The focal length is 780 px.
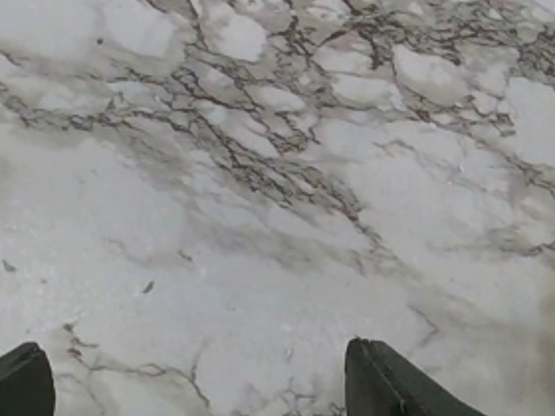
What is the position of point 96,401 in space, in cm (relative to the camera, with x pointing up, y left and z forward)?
(-7.5, 7.1, 29.5)

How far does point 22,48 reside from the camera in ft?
1.037

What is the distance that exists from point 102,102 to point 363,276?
5.23 inches

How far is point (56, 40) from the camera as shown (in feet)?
1.052

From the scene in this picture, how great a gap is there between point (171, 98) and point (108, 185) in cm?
4.7

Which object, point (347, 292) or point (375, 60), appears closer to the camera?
point (347, 292)

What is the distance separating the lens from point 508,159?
0.370m

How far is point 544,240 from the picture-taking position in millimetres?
366

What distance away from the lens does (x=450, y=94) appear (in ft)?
1.208

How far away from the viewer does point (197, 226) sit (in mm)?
321

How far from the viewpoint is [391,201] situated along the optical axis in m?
0.349

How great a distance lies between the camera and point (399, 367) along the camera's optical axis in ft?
0.405

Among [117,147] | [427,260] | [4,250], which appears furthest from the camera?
[427,260]

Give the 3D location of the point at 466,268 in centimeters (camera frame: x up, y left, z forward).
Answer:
(-2.7, -8.4, 35.2)

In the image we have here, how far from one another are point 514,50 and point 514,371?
152 millimetres

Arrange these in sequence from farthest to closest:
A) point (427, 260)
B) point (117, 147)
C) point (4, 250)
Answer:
point (427, 260) > point (117, 147) > point (4, 250)

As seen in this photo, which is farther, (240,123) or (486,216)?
(486,216)

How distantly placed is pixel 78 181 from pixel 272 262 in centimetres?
8.7

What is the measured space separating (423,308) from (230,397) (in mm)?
94

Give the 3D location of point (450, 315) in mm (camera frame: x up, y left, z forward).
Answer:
(-48, -76, 345)

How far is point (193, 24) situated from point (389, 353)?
23.8 cm

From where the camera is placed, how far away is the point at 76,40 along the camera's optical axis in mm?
323
